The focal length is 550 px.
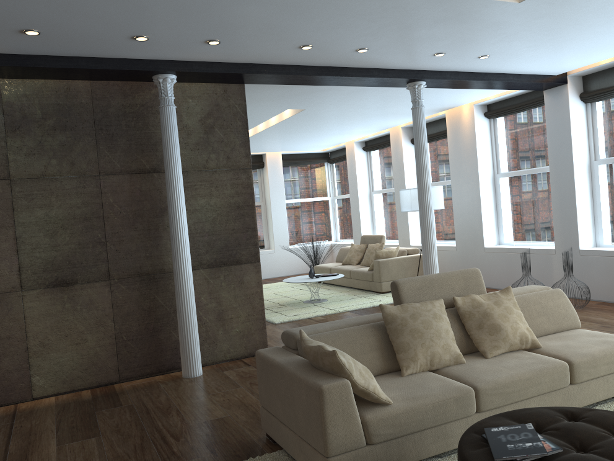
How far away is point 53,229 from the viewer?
5062 mm

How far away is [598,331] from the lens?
5.69 metres

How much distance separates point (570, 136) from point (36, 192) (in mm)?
6497

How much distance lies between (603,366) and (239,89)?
166 inches

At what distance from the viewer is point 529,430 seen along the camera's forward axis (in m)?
2.51

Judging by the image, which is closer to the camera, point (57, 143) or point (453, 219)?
point (57, 143)

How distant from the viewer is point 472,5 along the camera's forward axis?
14.3 ft

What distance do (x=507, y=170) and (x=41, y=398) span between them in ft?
23.9

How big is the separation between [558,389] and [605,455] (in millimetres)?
1270

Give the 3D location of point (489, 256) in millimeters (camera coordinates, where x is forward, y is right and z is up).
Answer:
(8908, 2964, -422)

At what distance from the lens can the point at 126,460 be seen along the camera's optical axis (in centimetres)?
351

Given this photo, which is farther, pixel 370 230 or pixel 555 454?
pixel 370 230

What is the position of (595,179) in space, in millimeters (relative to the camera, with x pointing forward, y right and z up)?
(7430, 3905, 687)

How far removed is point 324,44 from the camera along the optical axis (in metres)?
5.04

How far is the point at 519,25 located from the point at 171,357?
4.55 meters

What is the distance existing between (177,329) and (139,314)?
0.41m

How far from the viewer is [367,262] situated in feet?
33.7

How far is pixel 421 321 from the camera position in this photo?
11.9 feet

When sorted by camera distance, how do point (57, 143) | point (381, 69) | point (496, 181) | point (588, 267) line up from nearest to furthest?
point (57, 143) < point (381, 69) < point (588, 267) < point (496, 181)

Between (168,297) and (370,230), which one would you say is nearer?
(168,297)

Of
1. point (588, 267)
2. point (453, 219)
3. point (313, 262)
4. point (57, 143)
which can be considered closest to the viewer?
point (57, 143)

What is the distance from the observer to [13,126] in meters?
4.93

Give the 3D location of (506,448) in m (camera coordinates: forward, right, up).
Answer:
(2.40, 0.87, -0.95)
